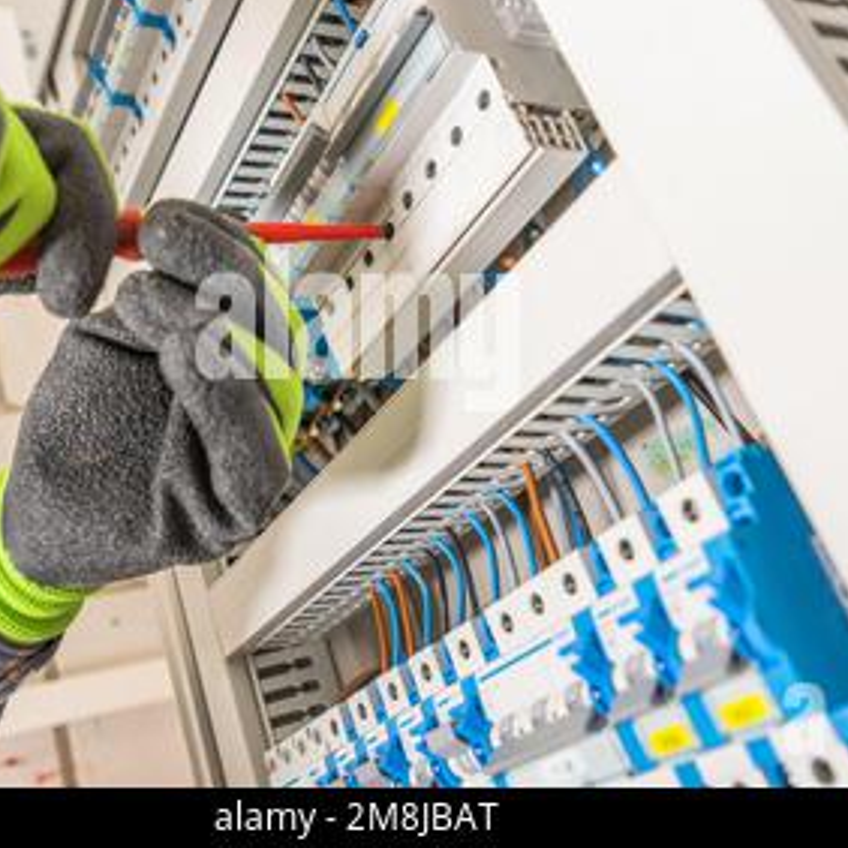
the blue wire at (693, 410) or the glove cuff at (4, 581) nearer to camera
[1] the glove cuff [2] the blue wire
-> 2
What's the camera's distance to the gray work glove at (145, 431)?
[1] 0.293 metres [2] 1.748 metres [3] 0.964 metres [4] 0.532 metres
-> 4
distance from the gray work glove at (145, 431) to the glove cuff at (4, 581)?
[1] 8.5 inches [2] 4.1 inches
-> 2
